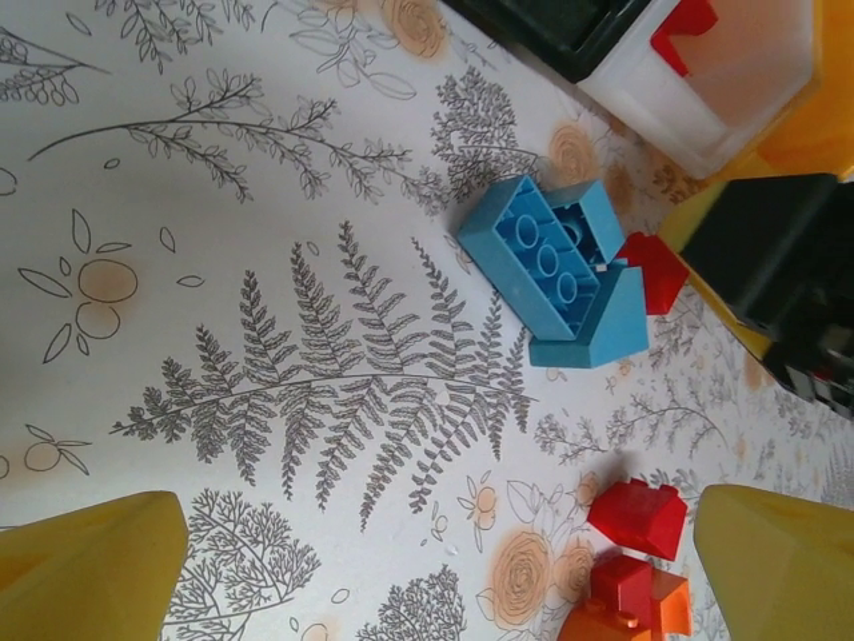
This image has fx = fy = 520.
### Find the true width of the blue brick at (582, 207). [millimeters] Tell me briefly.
Edge to edge, the blue brick at (582, 207) spans 21 mm.

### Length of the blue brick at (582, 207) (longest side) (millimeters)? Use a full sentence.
Along its longest axis, the blue brick at (582, 207) measures 35 mm.

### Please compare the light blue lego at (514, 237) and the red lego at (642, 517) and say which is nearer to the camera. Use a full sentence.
Looking at the light blue lego at (514, 237) and the red lego at (642, 517), the camera sits closer to the light blue lego.

